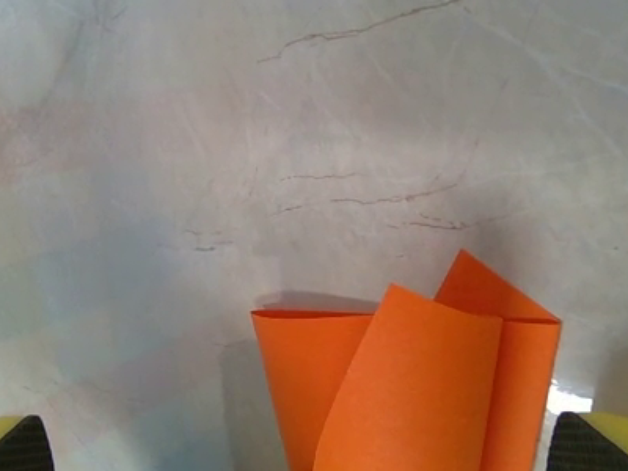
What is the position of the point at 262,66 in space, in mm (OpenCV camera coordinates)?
(-11, -35, 127)

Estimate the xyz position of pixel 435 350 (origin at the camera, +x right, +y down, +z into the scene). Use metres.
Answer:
(0.019, 0.018, 0.100)

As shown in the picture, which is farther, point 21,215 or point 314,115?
point 21,215

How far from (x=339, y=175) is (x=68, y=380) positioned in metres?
0.187

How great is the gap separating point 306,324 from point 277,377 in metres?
0.021

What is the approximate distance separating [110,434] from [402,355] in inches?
6.96

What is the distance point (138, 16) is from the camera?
152mm

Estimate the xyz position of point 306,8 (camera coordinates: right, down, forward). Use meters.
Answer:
(-0.001, -0.043, 0.115)

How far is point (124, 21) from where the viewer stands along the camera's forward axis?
157mm

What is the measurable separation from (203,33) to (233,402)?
0.321 feet

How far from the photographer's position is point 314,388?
5.41 inches

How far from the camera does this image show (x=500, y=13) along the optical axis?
0.296 ft

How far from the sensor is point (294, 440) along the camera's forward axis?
0.149m

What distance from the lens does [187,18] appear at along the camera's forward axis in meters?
0.139

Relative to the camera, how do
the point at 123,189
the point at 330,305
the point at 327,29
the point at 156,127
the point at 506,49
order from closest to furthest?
the point at 506,49, the point at 327,29, the point at 330,305, the point at 156,127, the point at 123,189

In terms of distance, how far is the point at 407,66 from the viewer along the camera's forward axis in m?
0.104

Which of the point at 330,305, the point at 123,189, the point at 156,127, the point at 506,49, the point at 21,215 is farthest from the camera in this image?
the point at 21,215

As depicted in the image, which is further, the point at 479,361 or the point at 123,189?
the point at 123,189

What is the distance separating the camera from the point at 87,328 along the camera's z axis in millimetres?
228

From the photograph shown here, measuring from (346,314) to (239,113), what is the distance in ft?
0.164

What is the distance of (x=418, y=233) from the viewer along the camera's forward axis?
11.2cm

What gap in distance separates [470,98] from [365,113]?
21 mm

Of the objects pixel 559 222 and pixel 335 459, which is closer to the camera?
pixel 559 222
